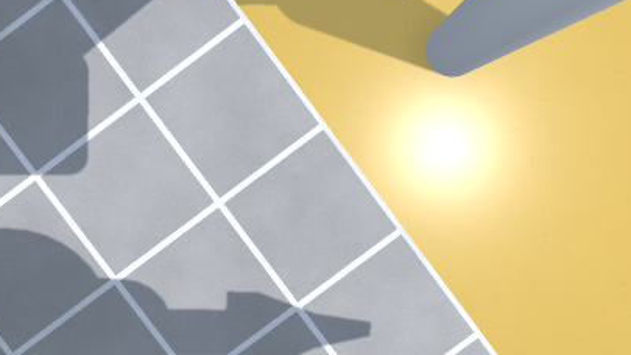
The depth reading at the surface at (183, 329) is 247 mm.
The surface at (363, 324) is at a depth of 245 mm.
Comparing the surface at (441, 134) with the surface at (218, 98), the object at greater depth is the surface at (441, 134).
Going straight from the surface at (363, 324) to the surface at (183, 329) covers 68 mm.
